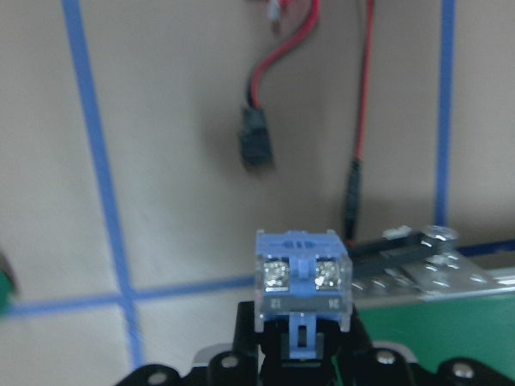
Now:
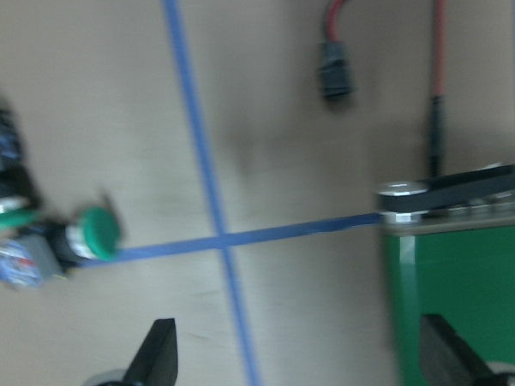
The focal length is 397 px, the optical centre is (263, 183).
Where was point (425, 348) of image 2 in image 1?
on the gripper
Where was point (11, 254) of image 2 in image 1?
out of view
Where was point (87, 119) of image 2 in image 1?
out of view
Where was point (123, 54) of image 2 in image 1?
out of view
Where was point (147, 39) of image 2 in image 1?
out of view
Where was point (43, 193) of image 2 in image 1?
out of view
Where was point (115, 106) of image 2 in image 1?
out of view
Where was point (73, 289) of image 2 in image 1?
out of view
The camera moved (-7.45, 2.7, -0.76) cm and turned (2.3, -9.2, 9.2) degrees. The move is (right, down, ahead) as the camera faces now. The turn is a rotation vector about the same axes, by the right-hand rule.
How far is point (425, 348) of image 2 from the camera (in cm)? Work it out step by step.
In image 1: it moves with the camera, so can't triangulate
Depth by eye ≈ 14.0 cm
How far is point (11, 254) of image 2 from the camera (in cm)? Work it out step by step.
In image 1: out of view, so can't triangulate
Depth by eye ≈ 28.4 cm
